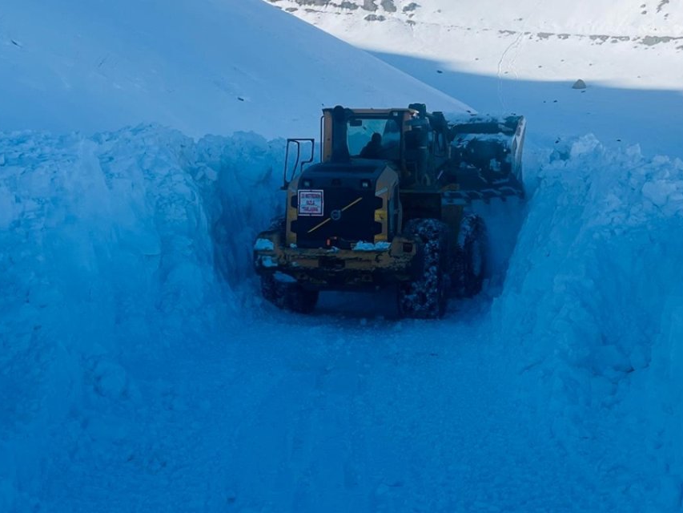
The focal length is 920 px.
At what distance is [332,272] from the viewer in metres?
9.65

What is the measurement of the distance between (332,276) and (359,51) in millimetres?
19576

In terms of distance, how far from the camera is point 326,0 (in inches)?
2194

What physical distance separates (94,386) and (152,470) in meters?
1.25

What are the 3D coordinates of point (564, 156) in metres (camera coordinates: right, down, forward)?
(3.20, -1.43, 13.03)

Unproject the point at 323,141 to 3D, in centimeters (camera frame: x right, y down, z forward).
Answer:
(-21, -135, 1076)

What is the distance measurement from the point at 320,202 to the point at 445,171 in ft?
8.78

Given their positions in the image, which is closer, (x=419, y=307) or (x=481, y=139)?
(x=419, y=307)

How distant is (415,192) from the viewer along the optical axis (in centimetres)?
1069

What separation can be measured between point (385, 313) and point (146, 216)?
2.89m

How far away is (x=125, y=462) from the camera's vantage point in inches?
246

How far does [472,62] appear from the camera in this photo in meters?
42.3

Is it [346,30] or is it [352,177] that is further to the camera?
[346,30]

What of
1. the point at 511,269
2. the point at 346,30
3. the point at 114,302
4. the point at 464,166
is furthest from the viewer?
the point at 346,30

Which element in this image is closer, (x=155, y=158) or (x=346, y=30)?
(x=155, y=158)

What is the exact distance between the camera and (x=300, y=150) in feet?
41.8

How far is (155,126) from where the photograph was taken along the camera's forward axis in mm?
11246

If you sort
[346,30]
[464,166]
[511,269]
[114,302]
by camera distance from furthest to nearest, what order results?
[346,30]
[464,166]
[511,269]
[114,302]

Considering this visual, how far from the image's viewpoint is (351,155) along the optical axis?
1085cm

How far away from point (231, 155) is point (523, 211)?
3.82m

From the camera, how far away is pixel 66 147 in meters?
9.22

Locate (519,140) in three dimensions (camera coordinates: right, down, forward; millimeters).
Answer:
(2488, -1620, 12762)

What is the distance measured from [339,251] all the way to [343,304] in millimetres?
1579
